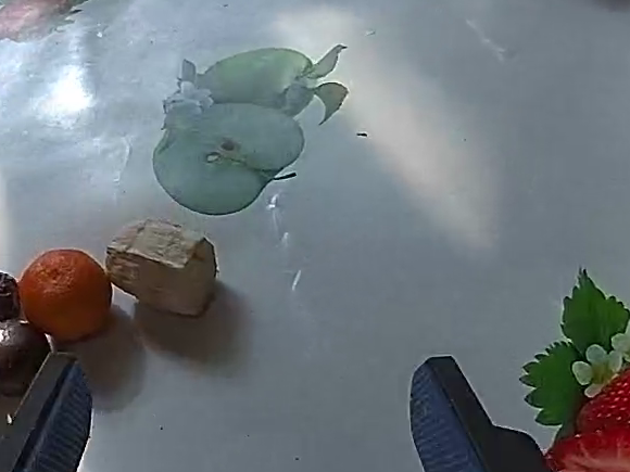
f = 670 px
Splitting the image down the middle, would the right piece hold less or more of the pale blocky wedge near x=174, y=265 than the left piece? Less
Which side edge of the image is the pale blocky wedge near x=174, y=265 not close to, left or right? Right
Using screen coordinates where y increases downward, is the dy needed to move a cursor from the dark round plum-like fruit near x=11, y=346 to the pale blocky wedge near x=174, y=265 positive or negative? Negative
